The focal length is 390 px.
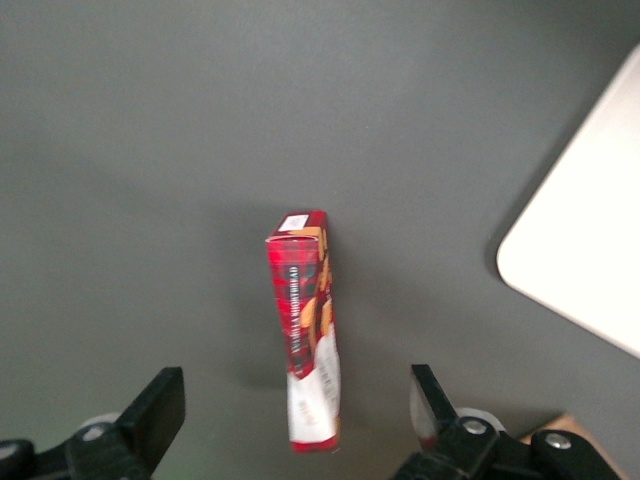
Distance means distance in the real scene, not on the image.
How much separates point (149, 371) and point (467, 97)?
0.456 meters

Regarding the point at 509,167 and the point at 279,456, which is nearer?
the point at 509,167

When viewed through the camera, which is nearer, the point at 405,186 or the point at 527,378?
the point at 405,186

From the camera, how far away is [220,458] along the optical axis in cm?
48.7

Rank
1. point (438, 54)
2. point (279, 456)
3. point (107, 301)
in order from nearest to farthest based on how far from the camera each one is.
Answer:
1. point (438, 54)
2. point (107, 301)
3. point (279, 456)

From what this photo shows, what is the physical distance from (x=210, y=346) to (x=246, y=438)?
13.2 cm

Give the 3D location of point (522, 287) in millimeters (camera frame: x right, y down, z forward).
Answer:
(209, 44, 404)

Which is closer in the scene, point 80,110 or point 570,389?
point 80,110

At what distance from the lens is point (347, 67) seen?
360mm

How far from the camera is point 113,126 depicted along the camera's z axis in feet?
1.250

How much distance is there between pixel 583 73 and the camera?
35.4 centimetres

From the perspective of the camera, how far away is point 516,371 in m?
0.437

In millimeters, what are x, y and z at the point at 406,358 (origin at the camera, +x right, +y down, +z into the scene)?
(95, 128, 438)

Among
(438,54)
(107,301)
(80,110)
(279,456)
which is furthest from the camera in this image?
(279,456)

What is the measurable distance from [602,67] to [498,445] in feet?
1.288

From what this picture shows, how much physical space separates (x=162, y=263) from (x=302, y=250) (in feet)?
0.653

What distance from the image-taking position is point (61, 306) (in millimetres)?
437

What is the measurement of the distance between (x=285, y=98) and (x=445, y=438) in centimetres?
33.6

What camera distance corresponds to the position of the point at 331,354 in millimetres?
397

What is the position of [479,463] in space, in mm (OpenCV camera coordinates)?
(36, 50, 89)

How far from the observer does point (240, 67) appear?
0.363 meters

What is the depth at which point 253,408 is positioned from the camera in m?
0.464

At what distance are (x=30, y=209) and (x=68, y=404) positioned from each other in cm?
24.2
